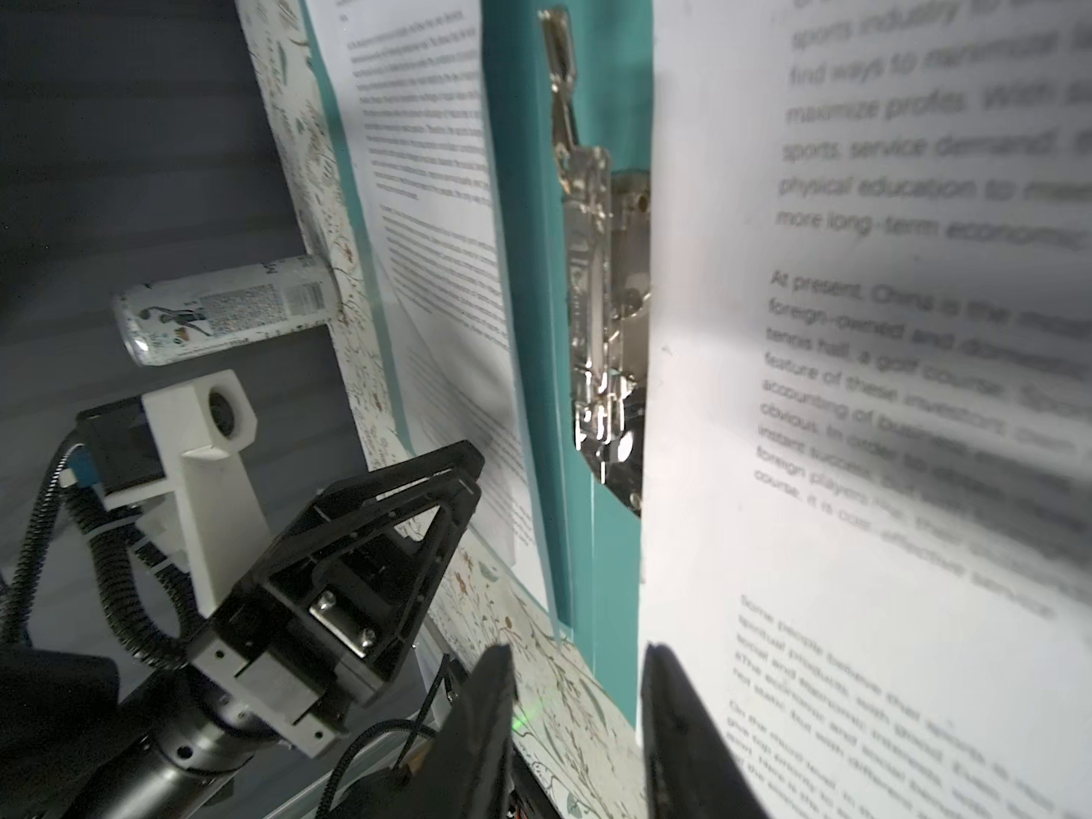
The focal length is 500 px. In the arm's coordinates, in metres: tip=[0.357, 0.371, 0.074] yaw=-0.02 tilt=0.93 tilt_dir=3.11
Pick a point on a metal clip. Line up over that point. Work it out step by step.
Metal clip: pixel (606, 200)
Going straight down, the gripper lands at: (758, 535)
Offset right in the image ≈ -0.041 m
Offset up in the image ≈ 0.072 m
Image right, in the arm's axes = (cos(yaw), sin(yaw)) = (cos(-0.02), sin(-0.02)) = (1.000, -0.020)
Image up, in the arm's axes = (-sin(yaw), cos(yaw)) = (0.020, 1.000)
Move = offset right × image right + offset up × image up = -0.041 × (1.000, -0.020) + 0.072 × (0.020, 1.000) = (-0.040, 0.073) m
Goal = tip + move = (0.357, 0.371) + (-0.040, 0.073) = (0.317, 0.444) m
Distance to move = √((-0.040)² + 0.073²) = 0.083 m
Lined up before moving (within 0.02 m)? 0.083 ≥ 0.02, so no
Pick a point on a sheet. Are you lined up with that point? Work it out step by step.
Sheet: pixel (984, 445)
Going straight down, the gripper lands at: (758, 535)
Offset right in the image ≈ 0.035 m
Offset up in the image ≈ 0.043 m
Image right, in the arm's axes = (cos(yaw), sin(yaw)) = (cos(-0.02), sin(-0.02)) = (1.000, -0.020)
Image up, in the arm's axes = (-sin(yaw), cos(yaw)) = (0.020, 1.000)
Move = offset right × image right + offset up × image up = 0.035 × (1.000, -0.020) + 0.043 × (0.020, 1.000) = (0.036, 0.042) m
Goal = tip + move = (0.357, 0.371) + (0.036, 0.042) = (0.393, 0.413) m
Distance to move = √(0.036² + 0.042²) = 0.055 m
Lined up (within 0.02 m)? 0.055 ≥ 0.02, so no
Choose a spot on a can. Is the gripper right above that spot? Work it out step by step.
Can: pixel (183, 318)
Going straight down, the gripper lands at: (758, 535)
Offset right in the image ≈ -0.405 m
Offset up in the image ≈ -0.035 m, after correcting for the viewing angle (in raw pixels, the point is above the landing spot)
Image right, in the arm's axes = (cos(yaw), sin(yaw)) = (cos(-0.02), sin(-0.02)) = (1.000, -0.020)
Image up, in the arm's axes = (-sin(yaw), cos(yaw)) = (0.020, 1.000)
Move = offset right × image right + offset up × image up = -0.405 × (1.000, -0.020) + (-0.035) × (0.020, 1.000) = (-0.406, -0.027) m
Goal = tip + move = (0.357, 0.371) + (-0.406, -0.027) = (-0.049, 0.344) m
Distance to move = √((-0.406)² + (-0.027)²) = 0.407 m
Lined up (within 0.02 m)? 0.407 ≥ 0.02, so no
